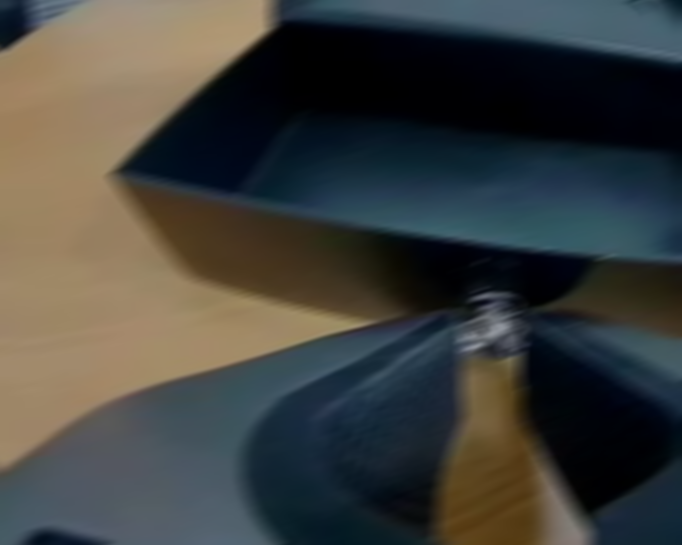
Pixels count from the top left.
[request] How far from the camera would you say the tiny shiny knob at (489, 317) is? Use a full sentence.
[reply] From the lens, the tiny shiny knob at (489, 317) is about 10.2 centimeters away.
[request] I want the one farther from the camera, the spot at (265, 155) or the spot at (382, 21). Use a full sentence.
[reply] Comparing the spot at (382, 21) and the spot at (265, 155), the more distant object is the spot at (265, 155).
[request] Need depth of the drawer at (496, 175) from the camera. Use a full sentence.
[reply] The distance from the camera to the drawer at (496, 175) comes out to 14.3 centimeters.
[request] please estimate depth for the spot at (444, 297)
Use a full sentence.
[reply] The spot at (444, 297) sits 11.7 centimeters from the camera.
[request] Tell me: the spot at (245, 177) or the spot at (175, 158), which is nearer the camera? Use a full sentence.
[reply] Comparing the spot at (245, 177) and the spot at (175, 158), the smaller distance from the camera belongs to the spot at (175, 158).
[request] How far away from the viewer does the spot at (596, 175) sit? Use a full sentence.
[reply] The depth of the spot at (596, 175) is 13.3 centimeters.
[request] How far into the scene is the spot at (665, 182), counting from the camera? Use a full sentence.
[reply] The spot at (665, 182) appears at a camera distance of 12.2 centimeters.
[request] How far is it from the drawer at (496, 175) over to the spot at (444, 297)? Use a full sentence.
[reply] The spot at (444, 297) lies at a distance from the drawer at (496, 175) of about 6.2 centimeters.
